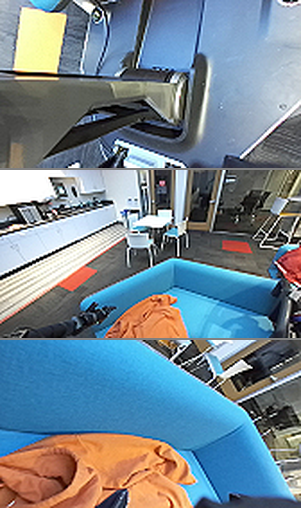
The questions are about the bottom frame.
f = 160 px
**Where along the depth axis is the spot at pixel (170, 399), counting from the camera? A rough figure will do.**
The camera is 18 inches from the spot at pixel (170, 399).

